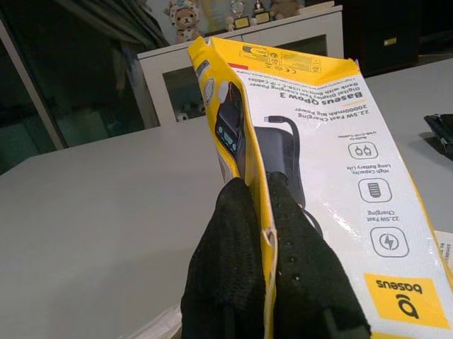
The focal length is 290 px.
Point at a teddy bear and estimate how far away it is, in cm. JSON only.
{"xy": [182, 13], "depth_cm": 116.9}
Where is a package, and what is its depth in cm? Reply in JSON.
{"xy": [296, 114], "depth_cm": 15.7}
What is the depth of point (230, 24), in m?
1.22
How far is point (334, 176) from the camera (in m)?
0.13
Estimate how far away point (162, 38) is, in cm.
127.1
